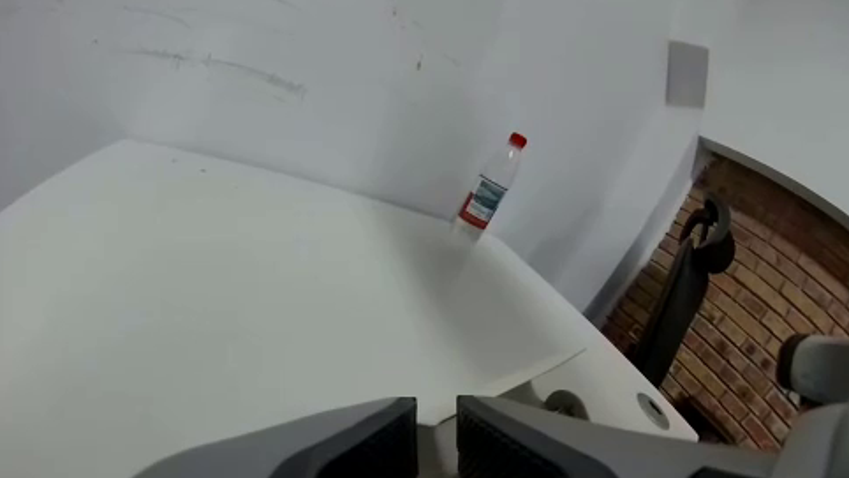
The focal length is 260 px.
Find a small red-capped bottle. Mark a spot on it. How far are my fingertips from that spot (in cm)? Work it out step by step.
Where the fingertips would meet: pixel (454, 382), depth ≈ 11.0 cm
Small red-capped bottle: pixel (499, 171), depth ≈ 48.2 cm
Forward = object depth − fingertip depth = 48.2 − 11.0 = 37.2 cm
Right of the fingertips ≈ 11.1 cm
Down from the fingertips ≈ -22.1 cm
Distance = √(forward² + right² + down²) = √(37.2² + 11.1² + (-22.1)²) = 44.7 cm
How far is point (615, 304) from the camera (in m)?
1.01
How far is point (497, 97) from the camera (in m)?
0.50
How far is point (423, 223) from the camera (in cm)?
51.9
